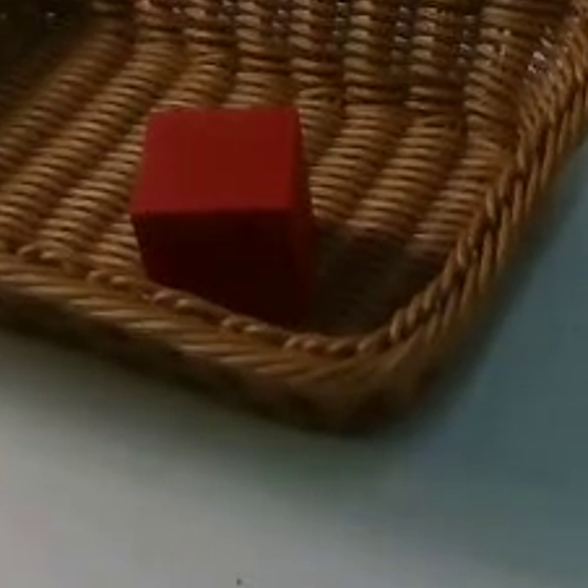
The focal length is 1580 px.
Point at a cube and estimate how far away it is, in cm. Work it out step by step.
Position in the image: (225, 199)
Edge pixels: (131, 214), (310, 214)
Size in pixels = 310 − 131 = 179 px
Real size ≈ 5.7 cm
Depth = focal length × real size / size in pixels = 1580 × 5.7 / 179 = 50.3 cm
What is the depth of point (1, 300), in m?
0.529
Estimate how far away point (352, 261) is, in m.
0.554
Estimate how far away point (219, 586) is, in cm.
47.7
